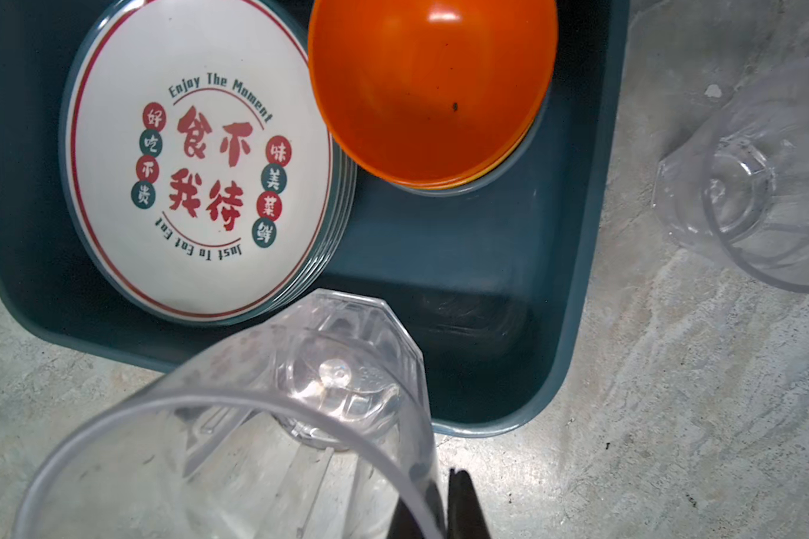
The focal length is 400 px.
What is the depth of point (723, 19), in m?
0.228
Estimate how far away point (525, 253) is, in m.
0.254
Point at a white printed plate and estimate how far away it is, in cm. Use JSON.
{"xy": [198, 153], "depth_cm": 26.1}
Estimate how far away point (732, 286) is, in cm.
24.0
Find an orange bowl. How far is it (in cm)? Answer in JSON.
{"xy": [433, 21], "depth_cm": 19.5}
